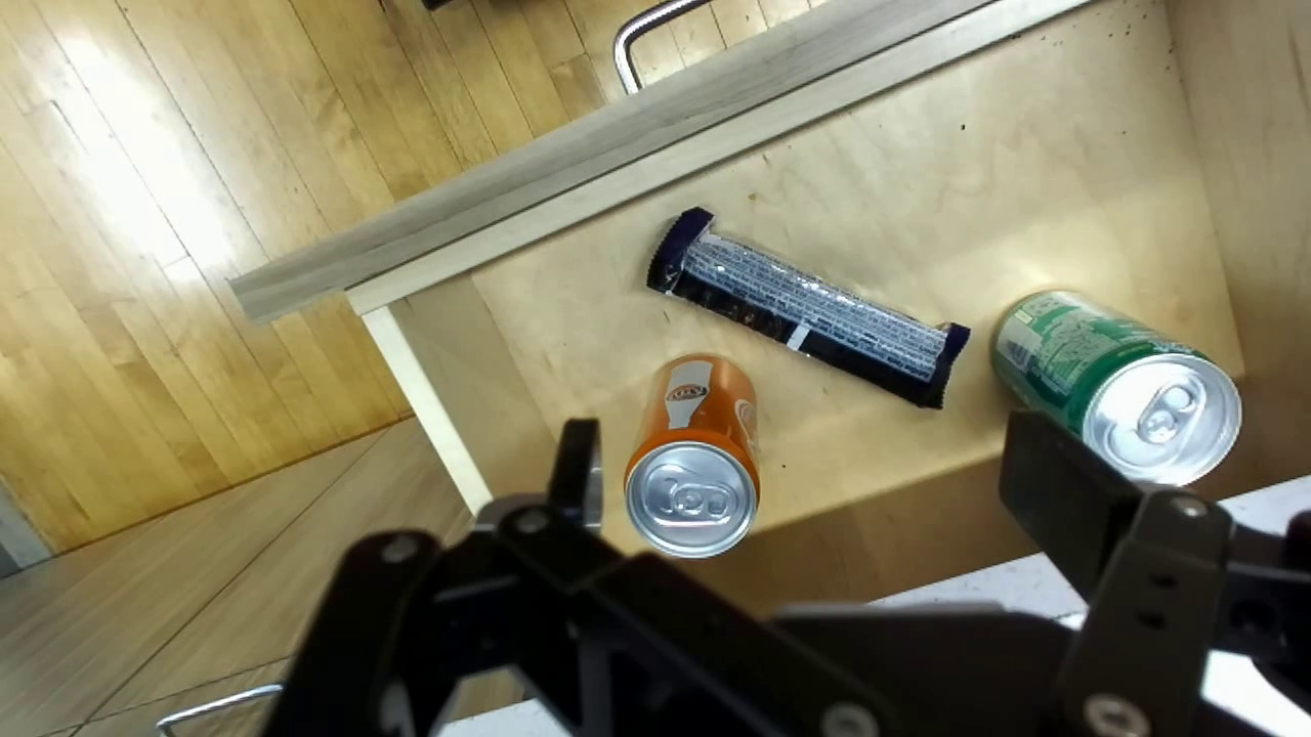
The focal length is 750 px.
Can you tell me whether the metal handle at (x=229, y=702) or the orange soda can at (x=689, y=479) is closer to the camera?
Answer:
The orange soda can.
